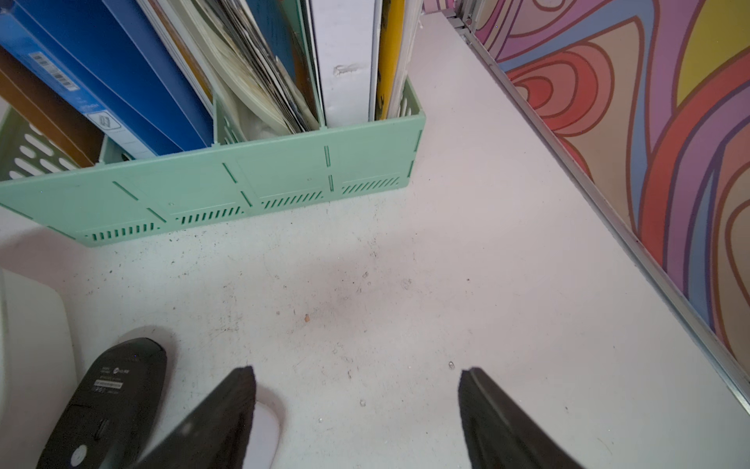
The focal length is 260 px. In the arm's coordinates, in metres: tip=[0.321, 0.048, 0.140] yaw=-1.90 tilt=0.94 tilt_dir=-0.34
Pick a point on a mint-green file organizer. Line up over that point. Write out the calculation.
Mint-green file organizer: at (203, 194)
Spot straight below the gripper: (360, 381)
Offset right in the image ≈ -0.140 m
Offset up in the image ≈ 0.135 m
Image right, in the arm's axes = (cos(yaw), sin(yaw)) = (cos(-1.90), sin(-1.90)) = (-0.323, -0.946)
Image up, in the arm's axes = (-sin(yaw), cos(yaw)) = (0.946, -0.323)
Move = offset right * image right + offset up * image up = -0.140 * (-0.323, -0.946) + 0.135 * (0.946, -0.323) = (0.173, 0.089) m
New position = tip + move = (0.321, 0.048) + (0.173, 0.089) = (0.494, 0.137) m
Distance to move = sqrt(0.173^2 + 0.089^2) = 0.195 m
Lined up before the move (within 0.02 m)? 0.195 >= 0.02, so no
